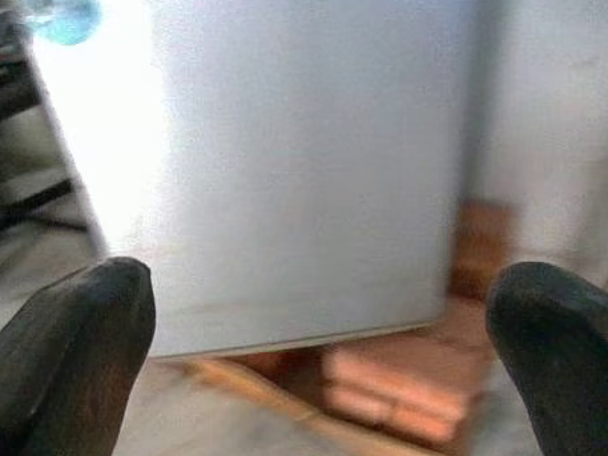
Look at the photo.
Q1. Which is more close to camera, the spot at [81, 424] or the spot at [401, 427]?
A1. spot at [81, 424]

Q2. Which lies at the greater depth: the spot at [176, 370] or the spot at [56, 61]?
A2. spot at [176, 370]

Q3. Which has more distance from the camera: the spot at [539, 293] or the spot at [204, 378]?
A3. spot at [204, 378]

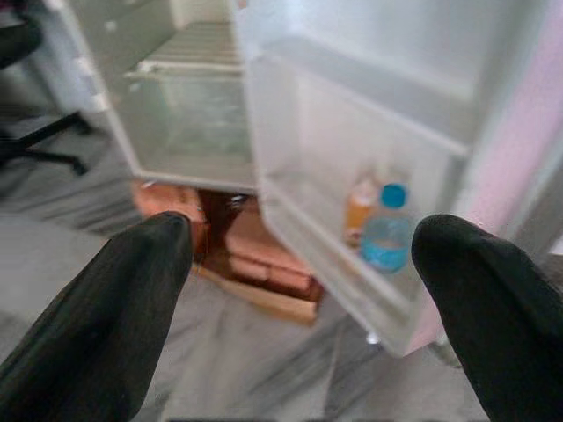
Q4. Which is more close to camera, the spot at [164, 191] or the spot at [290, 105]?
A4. spot at [290, 105]

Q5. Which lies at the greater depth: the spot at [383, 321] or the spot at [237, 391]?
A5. spot at [237, 391]

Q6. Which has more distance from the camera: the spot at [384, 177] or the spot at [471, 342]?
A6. spot at [384, 177]

